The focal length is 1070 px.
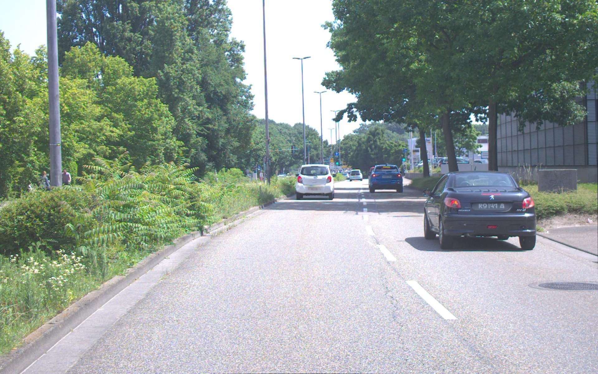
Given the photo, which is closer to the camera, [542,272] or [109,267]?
[109,267]

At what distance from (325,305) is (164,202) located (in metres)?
6.09

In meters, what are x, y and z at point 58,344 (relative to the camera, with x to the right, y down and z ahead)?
(-1.97, 1.32, 8.82)

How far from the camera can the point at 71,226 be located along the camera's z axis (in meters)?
13.1

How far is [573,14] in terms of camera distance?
34.5 metres

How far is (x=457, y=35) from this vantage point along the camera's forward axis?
4104 cm

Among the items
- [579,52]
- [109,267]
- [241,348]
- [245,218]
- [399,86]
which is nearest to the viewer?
[241,348]

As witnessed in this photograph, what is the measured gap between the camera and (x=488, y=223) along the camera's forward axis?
17.5m

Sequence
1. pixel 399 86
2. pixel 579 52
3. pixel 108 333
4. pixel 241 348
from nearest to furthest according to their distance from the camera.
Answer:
pixel 241 348 → pixel 108 333 → pixel 579 52 → pixel 399 86

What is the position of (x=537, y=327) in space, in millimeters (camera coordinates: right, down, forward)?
(2311, 1371, 10244)

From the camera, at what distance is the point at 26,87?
169ft

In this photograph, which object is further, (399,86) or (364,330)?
(399,86)

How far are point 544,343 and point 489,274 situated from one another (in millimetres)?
5715

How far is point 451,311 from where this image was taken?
36.8 feet

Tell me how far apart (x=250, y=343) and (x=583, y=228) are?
15366 millimetres

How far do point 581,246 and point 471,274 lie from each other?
17.2ft

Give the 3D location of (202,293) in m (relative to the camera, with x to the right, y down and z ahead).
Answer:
(-1.14, 1.31, 12.79)

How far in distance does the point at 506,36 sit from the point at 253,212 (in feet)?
33.3

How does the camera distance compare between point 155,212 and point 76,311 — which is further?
point 155,212

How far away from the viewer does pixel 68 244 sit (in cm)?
1307

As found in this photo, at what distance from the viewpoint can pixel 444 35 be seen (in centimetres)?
3830

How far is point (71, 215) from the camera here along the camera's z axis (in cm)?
1316

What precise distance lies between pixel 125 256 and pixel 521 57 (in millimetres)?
22645
